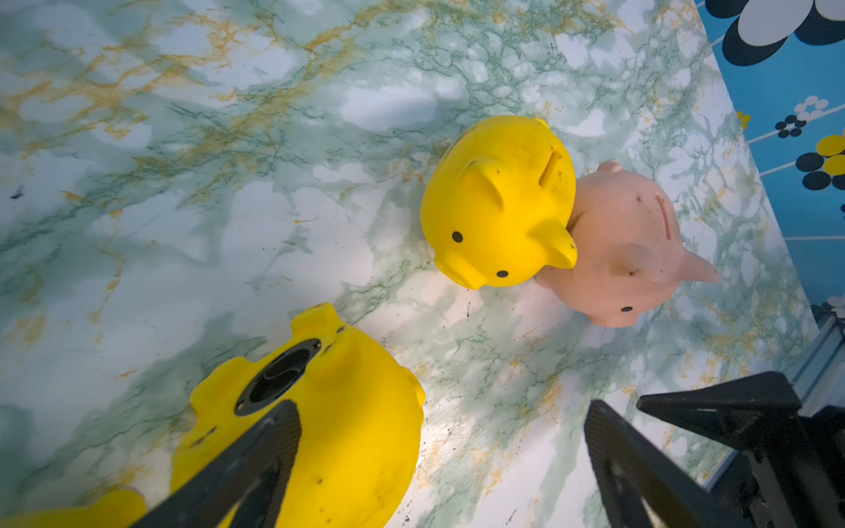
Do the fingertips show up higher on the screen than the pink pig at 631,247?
No.
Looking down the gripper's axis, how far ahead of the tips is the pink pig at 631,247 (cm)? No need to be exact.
11 cm.
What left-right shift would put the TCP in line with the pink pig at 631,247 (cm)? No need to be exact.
Right 13 cm.
